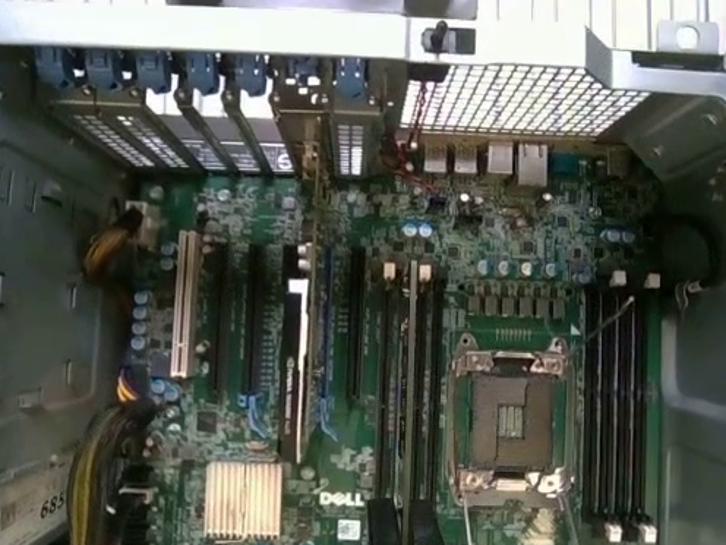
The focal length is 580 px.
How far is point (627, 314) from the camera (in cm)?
34.8
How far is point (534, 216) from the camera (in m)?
0.35
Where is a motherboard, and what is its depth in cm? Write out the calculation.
Position in the image: (432, 331)
Edges: (144, 381), (659, 363)
Span in pixels = √((659 - 144)² + (381 - 363)²) = 515 px
Real span ≈ 31.1 cm
Depth = focal length × real span / span in pixels = 580 × 31.1 / 515 = 35.0 cm
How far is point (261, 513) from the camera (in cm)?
33.5
